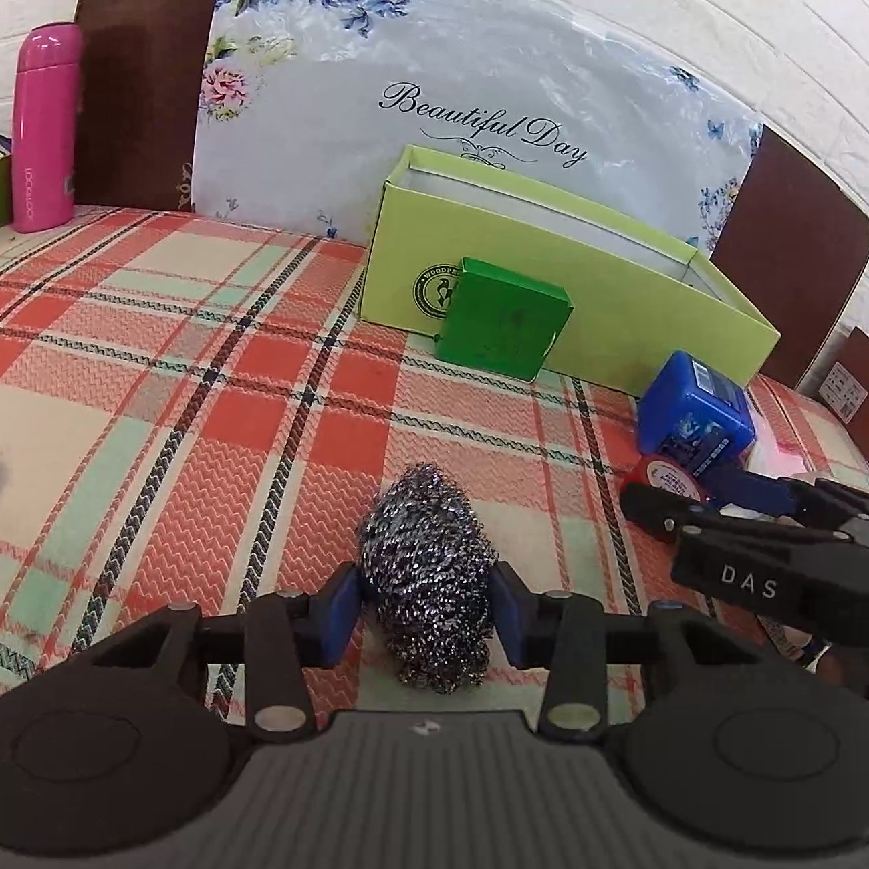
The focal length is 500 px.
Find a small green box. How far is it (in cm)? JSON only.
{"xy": [505, 318], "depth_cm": 26.5}
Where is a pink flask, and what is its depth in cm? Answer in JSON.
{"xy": [51, 149], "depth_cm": 27.4}
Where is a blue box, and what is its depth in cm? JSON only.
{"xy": [694, 418], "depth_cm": 24.8}
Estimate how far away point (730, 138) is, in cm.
31.4
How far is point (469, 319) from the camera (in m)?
0.27
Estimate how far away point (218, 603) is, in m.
0.15
